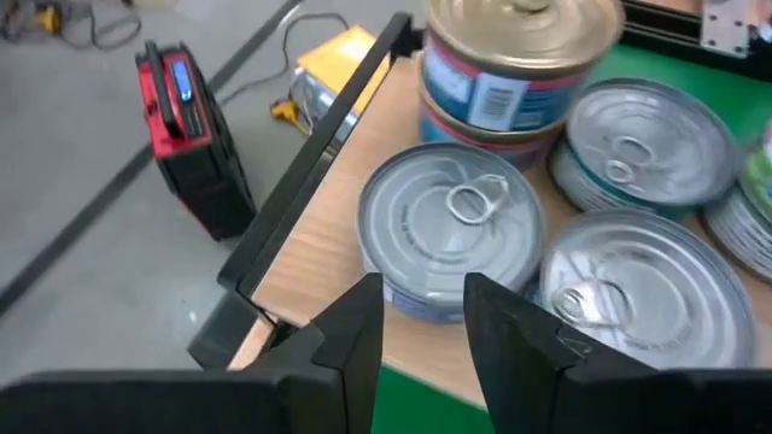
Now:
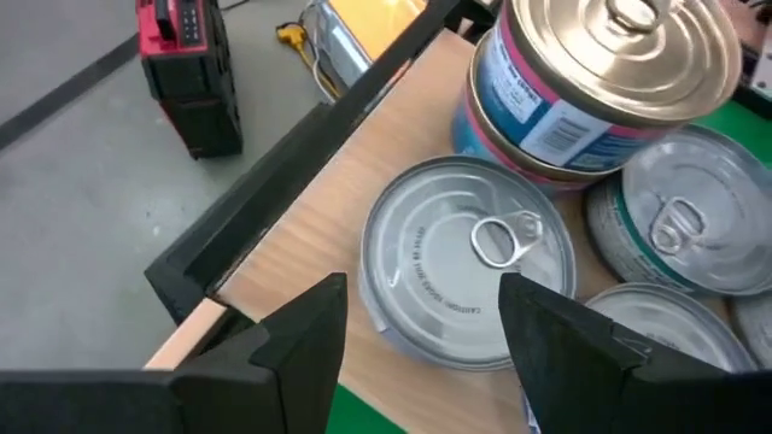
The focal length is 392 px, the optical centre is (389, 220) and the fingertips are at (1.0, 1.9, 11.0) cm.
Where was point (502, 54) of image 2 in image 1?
[434, 54]
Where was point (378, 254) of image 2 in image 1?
[372, 236]
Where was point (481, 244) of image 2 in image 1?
[457, 207]
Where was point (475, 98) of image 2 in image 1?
[428, 97]
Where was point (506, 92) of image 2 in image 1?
[445, 82]
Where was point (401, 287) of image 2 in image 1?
[397, 256]
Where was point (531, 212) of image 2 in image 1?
[494, 175]
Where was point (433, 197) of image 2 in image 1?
[408, 181]
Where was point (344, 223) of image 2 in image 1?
[344, 225]
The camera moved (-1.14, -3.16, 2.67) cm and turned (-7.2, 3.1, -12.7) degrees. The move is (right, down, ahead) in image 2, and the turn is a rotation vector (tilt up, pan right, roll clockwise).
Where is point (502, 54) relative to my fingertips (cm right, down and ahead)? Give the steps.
In image 1: (434, 54)
Lens distortion: small
Corrected for the turn = (434, 54) rotated by (7.2, -3.1, 12.7) degrees = (458, 7)
Parallax in y = 7 - 54 = -47 px
Pixels from centre = 7 - 220 = -213 px
Depth = (focal length · move down - pixels from centre · move ahead) / parallax = (392 · (-3.16) - (-213) · 2.67) / (-47) = (-1238.72 - (-568.71)) / (-47) = -670.01 / (-47) = 14.3 cm
Right of the camera = (x - centre x) · depth / focal length = (502 - 389) · 14.3 / 392 = 4.1 cm
Down from the camera = (y - centre y) · depth / focal length = (54 - 220) · 14.3 / 392 = -6.1 cm
From the fingertips = (right, down, depth) - fingertips = (4.1, -6.1, 14.3) - (1.0, 1.9, 11.0) = (3.1, -8.0, 3.3) cm
Would closing now pinch that exact spot? no
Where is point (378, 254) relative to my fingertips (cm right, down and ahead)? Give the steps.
In image 1: (372, 236)
Lens distortion: small
Corrected for the turn = (372, 236) rotated by (7.2, -3.1, 12.7) degrees = (353, 180)
Parallax in y = 180 - 254 = -74 px
Pixels from centre = 180 - 220 = -40 px
Depth = (focal length · move down - pixels from centre · move ahead) / parallax = (392 · (-3.16) - (-40) · 2.67) / (-74) = (-1238.72 - (-106.8)) / (-74) = -1131.92 / (-74) = 15.3 cm
Right of the camera = (x - centre x) · depth / focal length = (378 - 389) · 15.3 / 392 = -0.4 cm
Down from the camera = (y - centre y) · depth / focal length = (254 - 220) · 15.3 / 392 = 1.3 cm
From the fingertips = (right, down, depth) - fingertips = (-0.4, 1.3, 15.3) - (1.0, 1.9, 11.0) = (-1.4, -0.6, 4.3) cm
Would closing now pinch that exact spot? no
